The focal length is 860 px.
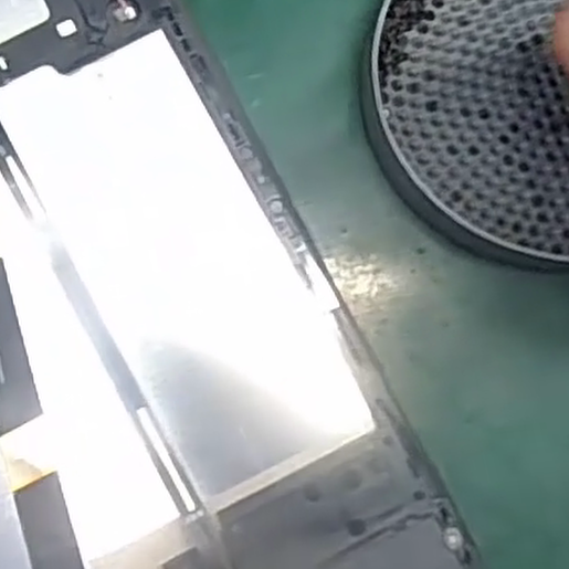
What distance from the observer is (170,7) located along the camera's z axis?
0.259 m

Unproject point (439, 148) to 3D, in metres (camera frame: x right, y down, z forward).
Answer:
(0.047, -0.043, 0.282)

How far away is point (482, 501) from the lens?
0.278 meters

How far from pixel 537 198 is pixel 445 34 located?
0.059 m

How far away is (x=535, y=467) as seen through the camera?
281 mm

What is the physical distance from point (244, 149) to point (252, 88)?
3.5cm

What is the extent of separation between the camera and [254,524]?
24.1 cm

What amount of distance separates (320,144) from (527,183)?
0.064 meters

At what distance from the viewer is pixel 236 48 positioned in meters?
0.282

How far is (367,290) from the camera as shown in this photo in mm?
281

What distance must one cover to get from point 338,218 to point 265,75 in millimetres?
52

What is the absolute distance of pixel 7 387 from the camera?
0.237 metres

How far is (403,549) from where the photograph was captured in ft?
0.802

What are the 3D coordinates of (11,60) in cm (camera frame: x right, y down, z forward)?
(-8.3, -6.9, 25.2)

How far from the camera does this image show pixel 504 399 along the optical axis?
0.284 metres

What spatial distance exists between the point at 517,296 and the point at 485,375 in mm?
27

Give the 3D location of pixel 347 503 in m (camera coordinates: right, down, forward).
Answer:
(0.016, 0.060, 0.244)
